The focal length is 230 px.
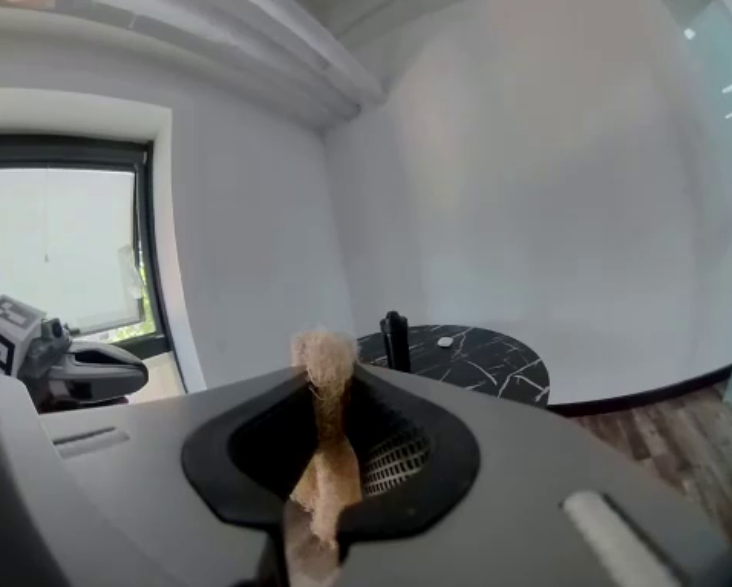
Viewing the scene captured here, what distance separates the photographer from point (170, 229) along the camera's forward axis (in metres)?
0.627

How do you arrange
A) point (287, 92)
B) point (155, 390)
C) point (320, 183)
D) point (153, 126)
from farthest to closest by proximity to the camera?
point (320, 183) → point (287, 92) → point (155, 390) → point (153, 126)

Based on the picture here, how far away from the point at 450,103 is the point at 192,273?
151.0 cm

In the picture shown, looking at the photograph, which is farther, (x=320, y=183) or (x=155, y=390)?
(x=320, y=183)

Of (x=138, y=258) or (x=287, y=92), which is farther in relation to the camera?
(x=287, y=92)

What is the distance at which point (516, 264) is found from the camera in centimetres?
107.4

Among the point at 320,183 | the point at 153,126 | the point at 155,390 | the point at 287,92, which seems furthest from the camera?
the point at 320,183

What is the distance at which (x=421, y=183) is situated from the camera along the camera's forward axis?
47.34 inches

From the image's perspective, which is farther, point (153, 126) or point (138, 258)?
point (138, 258)

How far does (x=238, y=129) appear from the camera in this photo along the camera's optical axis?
83.5 cm

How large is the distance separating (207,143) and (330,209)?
884 mm

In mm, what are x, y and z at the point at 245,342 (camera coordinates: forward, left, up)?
(878, 486, -215)

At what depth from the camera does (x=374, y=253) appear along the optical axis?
1449 mm

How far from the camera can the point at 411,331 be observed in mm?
1129

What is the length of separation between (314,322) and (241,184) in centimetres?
81.0

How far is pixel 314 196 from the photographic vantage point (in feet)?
4.393

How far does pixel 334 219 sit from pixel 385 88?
0.950m

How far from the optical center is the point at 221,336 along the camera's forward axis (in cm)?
78.2

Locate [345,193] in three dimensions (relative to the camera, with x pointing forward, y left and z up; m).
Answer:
(1.445, 0.129, 0.664)

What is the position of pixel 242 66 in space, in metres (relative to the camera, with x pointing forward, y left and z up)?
(0.645, 0.535, 1.012)

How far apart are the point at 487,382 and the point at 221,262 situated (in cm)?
99.7

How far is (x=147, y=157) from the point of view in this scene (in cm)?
65.8

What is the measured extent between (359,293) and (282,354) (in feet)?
2.255
